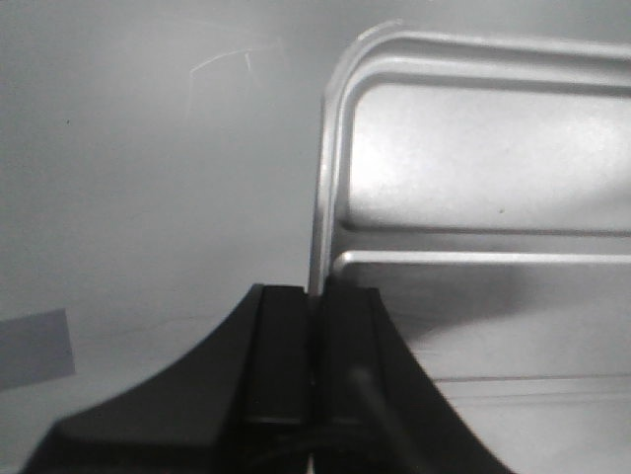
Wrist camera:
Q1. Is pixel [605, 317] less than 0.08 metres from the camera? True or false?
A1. False.

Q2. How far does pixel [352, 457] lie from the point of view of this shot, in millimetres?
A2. 70 millimetres.

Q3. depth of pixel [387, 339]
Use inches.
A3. 3.7 inches.

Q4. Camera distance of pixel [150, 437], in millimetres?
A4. 56 millimetres.

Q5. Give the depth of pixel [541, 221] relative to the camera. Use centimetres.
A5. 14.4 centimetres.

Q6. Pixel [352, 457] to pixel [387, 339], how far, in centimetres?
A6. 2.7 centimetres.

